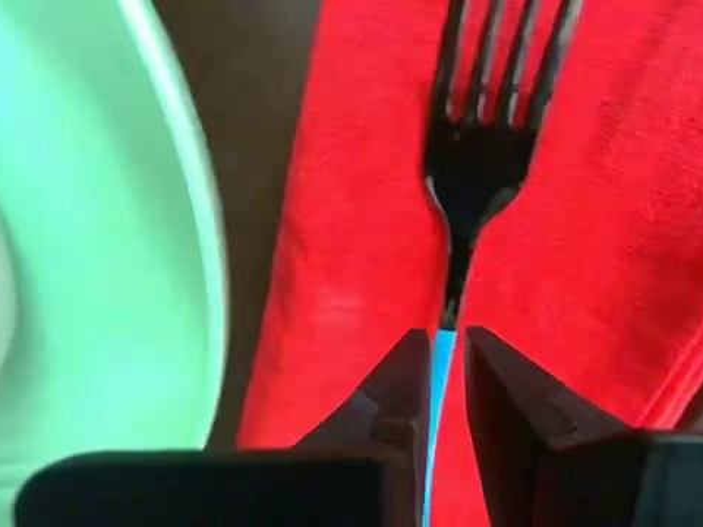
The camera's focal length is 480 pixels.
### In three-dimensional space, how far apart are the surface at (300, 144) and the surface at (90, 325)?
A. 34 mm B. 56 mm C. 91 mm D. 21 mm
C

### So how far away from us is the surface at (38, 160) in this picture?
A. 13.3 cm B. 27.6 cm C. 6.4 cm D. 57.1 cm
A

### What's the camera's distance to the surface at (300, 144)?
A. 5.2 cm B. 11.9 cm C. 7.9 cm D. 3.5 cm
B

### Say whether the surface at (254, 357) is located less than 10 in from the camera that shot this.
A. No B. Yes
B

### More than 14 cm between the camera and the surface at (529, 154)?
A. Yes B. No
B

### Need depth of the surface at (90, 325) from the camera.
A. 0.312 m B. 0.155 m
B

